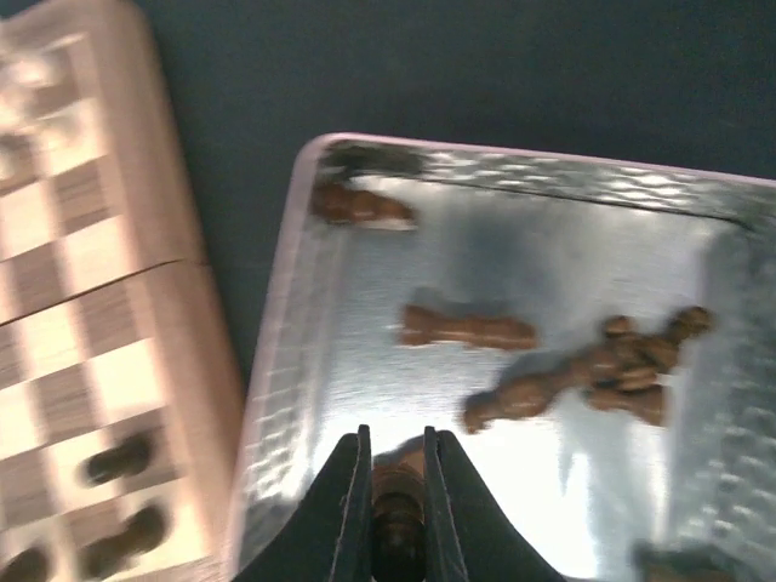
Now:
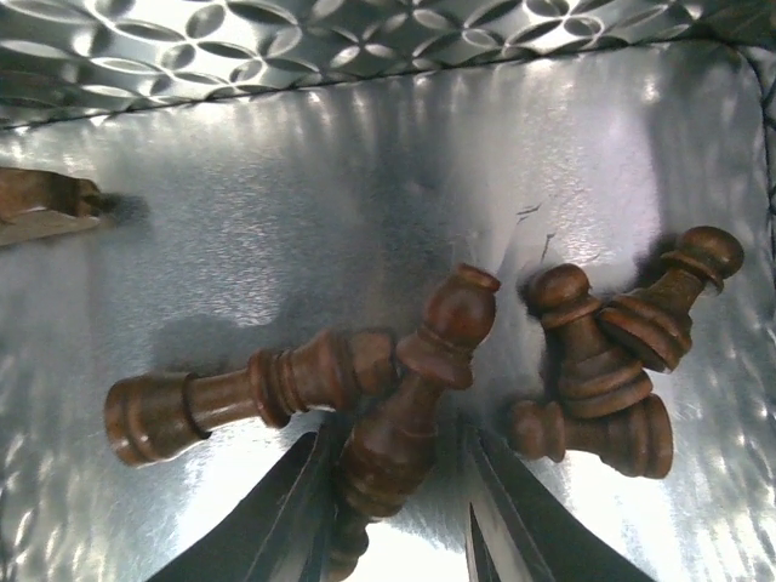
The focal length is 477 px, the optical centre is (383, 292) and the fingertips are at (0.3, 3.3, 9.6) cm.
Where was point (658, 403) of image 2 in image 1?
[660, 389]
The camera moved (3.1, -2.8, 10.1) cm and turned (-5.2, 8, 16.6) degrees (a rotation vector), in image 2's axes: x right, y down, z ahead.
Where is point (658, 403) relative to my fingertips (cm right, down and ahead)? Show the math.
Same point in image 1: (660, 389)
Lens distortion: small
Without the rotation = (660, 389) rotated by (5.2, -8, -16.6) degrees = (585, 273)
Disparity in y = 273 - 403 = -130 px
Pixels from centre = 273 - 292 = -19 px
Depth = (focal length · move down - pixels from centre · move ahead) / disparity = (477 · (-2.8) - (-19) · 10.1) / (-130) = (-1335.6 - (-191.9)) / (-130) = -1143.7 / (-130) = 8.8 cm
Right of the camera = (x - centre x) · depth / focal length = (658 - 383) · 8.8 / 477 = 5.1 cm
Down from the camera = (y - centre y) · depth / focal length = (403 - 292) · 8.8 / 477 = 2.0 cm
From the fingertips = (right, down, depth) - fingertips = (5.1, 2.0, 8.8) - (0.3, 3.3, 9.6) = (4.8, -1.3, -0.8) cm
Between the fingers? maybe
